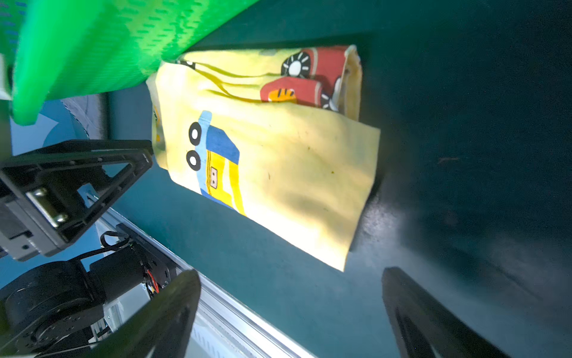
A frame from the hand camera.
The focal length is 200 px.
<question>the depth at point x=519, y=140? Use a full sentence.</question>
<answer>Point x=519, y=140 lies at roughly 8.1 cm from the camera.</answer>
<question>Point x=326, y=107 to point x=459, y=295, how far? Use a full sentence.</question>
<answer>The direct distance between point x=326, y=107 and point x=459, y=295 works out to 11.5 cm.</answer>
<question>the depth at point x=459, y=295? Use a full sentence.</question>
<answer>Point x=459, y=295 has a depth from the camera of 10.4 cm.</answer>
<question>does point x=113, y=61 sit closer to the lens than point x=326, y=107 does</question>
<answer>No</answer>
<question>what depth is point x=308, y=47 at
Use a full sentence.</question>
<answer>The distance from the camera to point x=308, y=47 is 11.3 cm.</answer>
